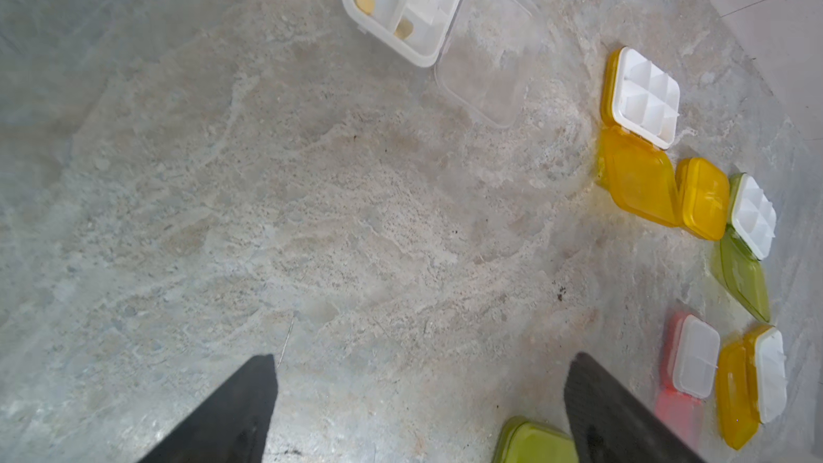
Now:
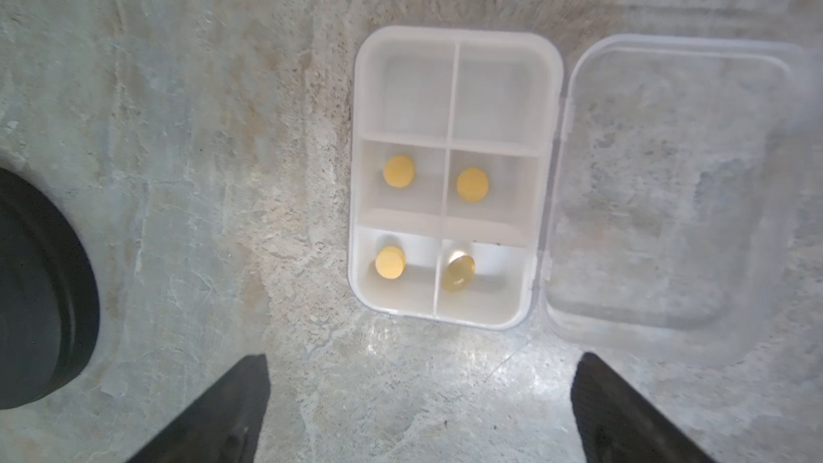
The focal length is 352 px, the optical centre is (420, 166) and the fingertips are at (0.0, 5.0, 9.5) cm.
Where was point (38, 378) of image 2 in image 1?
out of view
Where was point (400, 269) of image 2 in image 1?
[370, 11]
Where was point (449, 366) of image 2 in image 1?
[370, 97]
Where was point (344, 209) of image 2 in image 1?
out of view
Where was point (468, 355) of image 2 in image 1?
[384, 93]
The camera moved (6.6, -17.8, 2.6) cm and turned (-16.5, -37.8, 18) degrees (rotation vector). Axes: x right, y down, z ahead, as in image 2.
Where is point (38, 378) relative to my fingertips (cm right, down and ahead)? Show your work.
Same point in image 1: out of view, so can't triangulate
Depth by eye ≈ 15.8 cm
Right of the camera ≈ -17.3 cm
Down from the camera ≈ 8.9 cm
Offset = (right, down, depth) − fingertips = (-17.3, 8.9, 15.8) − (0.0, 5.0, 9.5) = (-17.3, 3.9, 6.3) cm
Is that point where the fingertips would close? no
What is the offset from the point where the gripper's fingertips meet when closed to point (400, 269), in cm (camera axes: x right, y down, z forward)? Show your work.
Same point in image 1: (370, 11)
Lens distortion: small
Corrected for the turn = (370, 11) rotated by (16.5, 37.8, -18) degrees = (548, -167)
Shift in y = -167 − 269 = -436 px
Pixels from centre = -167 − 166 = -333 px
Depth = (focal length × move down − pixels from centre × move ahead) / shift = (352 × (-17.8) − (-333) × 2.6) / (-436) = (-6265.6 − (-865.8)) / (-436) = -5399.8 / (-436) = 12.4 cm
Right of the camera ≈ -0.7 cm
Down from the camera ≈ 3.4 cm
Offset = (right, down, depth) − fingertips = (-0.7, 3.4, 12.4) − (0.0, 5.0, 9.5) = (-0.7, -1.6, 2.9) cm
Is that point where the fingertips would close? no
